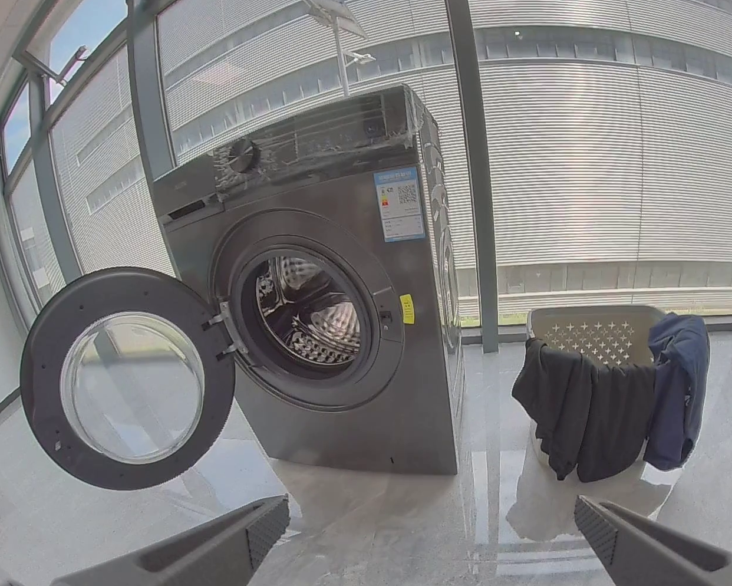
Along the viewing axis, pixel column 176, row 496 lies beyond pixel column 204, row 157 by 9.4 in.
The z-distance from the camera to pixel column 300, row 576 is 19.9 in.
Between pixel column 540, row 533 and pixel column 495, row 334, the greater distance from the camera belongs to pixel column 495, row 334.
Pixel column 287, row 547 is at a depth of 23.0 in.
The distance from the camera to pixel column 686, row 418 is 14.8 in.
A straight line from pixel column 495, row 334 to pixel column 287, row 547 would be 40.9 in long.
